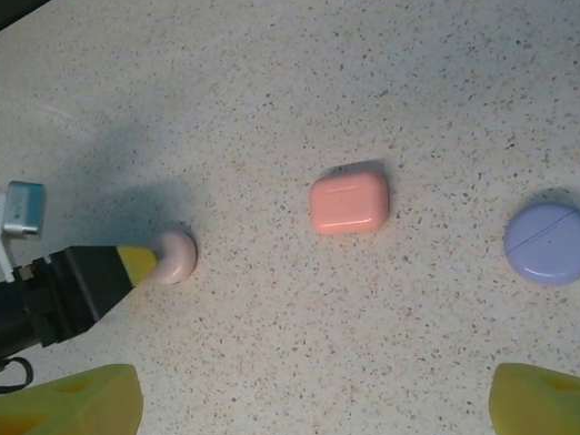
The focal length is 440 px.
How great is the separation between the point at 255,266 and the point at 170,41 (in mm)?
273

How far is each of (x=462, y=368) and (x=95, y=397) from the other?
9.82 inches

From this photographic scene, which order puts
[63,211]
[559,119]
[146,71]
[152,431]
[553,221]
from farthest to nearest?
[63,211] → [146,71] → [152,431] → [559,119] → [553,221]

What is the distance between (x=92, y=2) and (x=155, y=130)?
237 millimetres

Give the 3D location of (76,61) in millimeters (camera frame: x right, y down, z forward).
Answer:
(-269, -197, 559)

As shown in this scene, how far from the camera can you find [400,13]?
0.338m

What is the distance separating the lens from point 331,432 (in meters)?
0.305

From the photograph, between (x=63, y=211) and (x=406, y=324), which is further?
(x=63, y=211)

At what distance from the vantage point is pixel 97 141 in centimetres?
50.7

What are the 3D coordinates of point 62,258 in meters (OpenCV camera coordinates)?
(-0.168, 0.030, 0.327)

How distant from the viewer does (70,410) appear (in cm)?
7.1

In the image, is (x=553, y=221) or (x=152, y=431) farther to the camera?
(x=152, y=431)

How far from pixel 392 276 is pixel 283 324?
0.095 m

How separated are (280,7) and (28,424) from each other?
15.87 inches

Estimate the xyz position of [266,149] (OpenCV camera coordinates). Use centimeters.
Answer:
(-2.0, -5.9, 38.1)

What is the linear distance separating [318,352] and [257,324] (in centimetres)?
5.9

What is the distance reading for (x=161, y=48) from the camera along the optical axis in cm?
47.8

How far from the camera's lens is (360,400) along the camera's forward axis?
0.982ft

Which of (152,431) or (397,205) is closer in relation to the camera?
(397,205)

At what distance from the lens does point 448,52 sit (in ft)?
1.026

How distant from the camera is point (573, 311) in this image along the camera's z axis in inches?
9.64

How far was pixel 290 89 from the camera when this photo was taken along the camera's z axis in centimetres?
37.9

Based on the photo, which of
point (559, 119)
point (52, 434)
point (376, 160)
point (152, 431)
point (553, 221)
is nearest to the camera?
point (52, 434)
